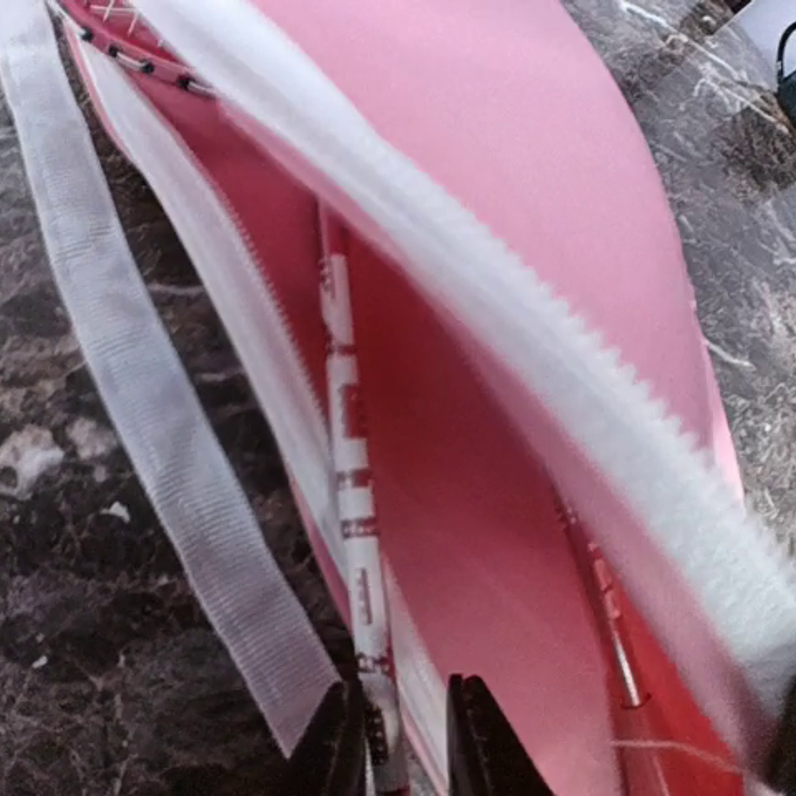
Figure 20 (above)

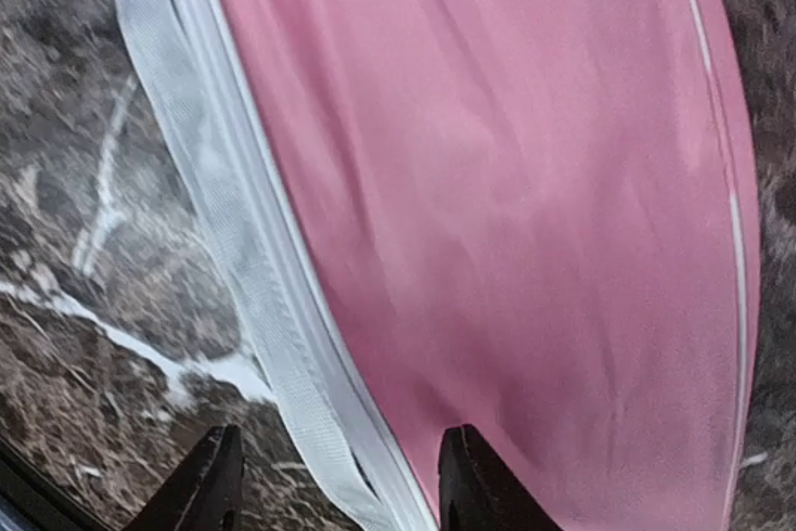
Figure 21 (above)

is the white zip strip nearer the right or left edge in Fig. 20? left
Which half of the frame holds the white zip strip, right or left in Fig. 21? left
